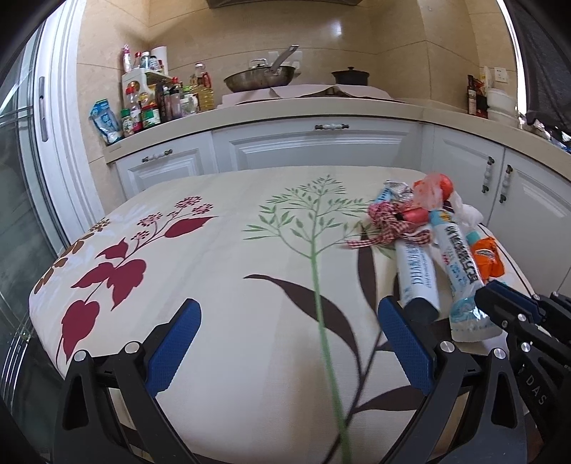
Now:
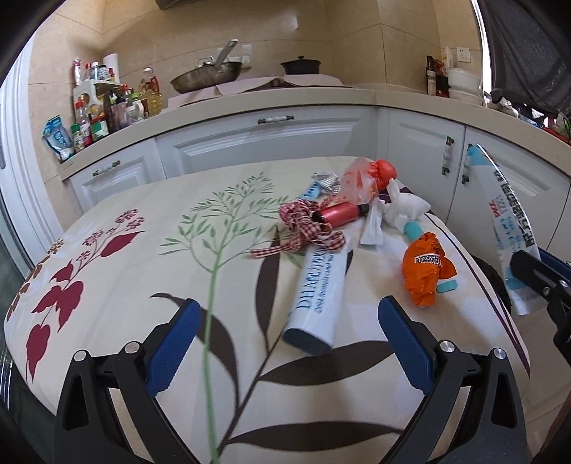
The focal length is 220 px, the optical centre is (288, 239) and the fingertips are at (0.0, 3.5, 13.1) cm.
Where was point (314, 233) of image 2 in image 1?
[404, 230]
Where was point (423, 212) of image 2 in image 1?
[477, 223]
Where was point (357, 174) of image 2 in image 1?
[430, 185]
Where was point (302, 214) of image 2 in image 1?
[388, 214]
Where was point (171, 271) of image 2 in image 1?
[264, 255]
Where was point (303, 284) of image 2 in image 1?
[409, 268]
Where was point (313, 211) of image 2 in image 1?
[395, 212]
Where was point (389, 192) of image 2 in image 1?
[451, 203]
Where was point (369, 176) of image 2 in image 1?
[439, 188]
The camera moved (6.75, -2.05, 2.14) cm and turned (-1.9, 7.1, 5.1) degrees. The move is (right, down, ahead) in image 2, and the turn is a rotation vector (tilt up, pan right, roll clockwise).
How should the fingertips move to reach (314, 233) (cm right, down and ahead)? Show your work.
Match in image 1: (404, 230)
Lens distortion: too large to triangulate
Depth: about 19.2 cm
Right of the camera = (x - centre x) * depth / focal length = (314 - 288) * 19.2 / 220 = 2.3 cm
Down from the camera = (y - centre y) * depth / focal length = (233 - 239) * 19.2 / 220 = -0.5 cm
Offset = (right, down, depth) - fingertips = (2.3, -0.5, 19.2) - (0.0, 3.5, 13.1) = (2.3, -4.0, 6.1) cm
If I closed now, would that point be between the fingertips? no
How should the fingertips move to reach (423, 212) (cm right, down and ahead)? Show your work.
Match in image 1: (477, 223)
Lens distortion: too large to triangulate
Depth: about 22.0 cm
Right of the camera: about 15.8 cm
Down from the camera: about -3.2 cm
Offset = (right, down, depth) - fingertips = (15.8, -3.2, 22.0) - (0.0, 3.5, 13.1) = (15.8, -6.7, 8.9) cm
If I closed now, would that point be between the fingertips? no
